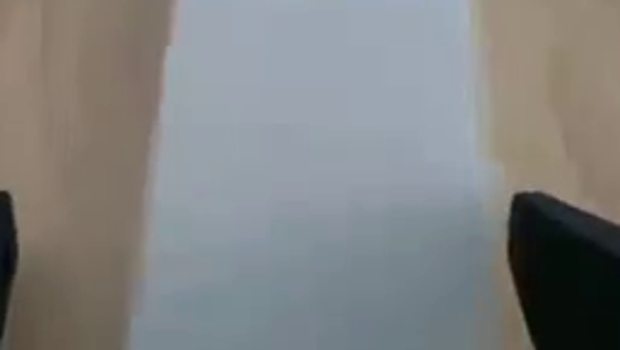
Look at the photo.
(1) How far into the scene is the point at [401, 266], counting from the camera?
Solution: The photo places the point at [401, 266] at a depth of 0.110m.
(2) Next, the distance between the point at [401, 266] and the point at [230, 146].
Solution: A straight line from the point at [401, 266] to the point at [230, 146] would be 0.029m long.
(3) How far from the camera would you say the point at [288, 158] is?
Solution: From the viewpoint of this photo, the point at [288, 158] is 0.112m away.
(4) What depth would a depth sensor at the camera report for the point at [230, 146]?
Solution: From the lens, the point at [230, 146] is about 0.112m away.
(5) I'd like the distance from the camera to the point at [10, 6].
Solution: The point at [10, 6] lies at roughly 0.119m from the camera.
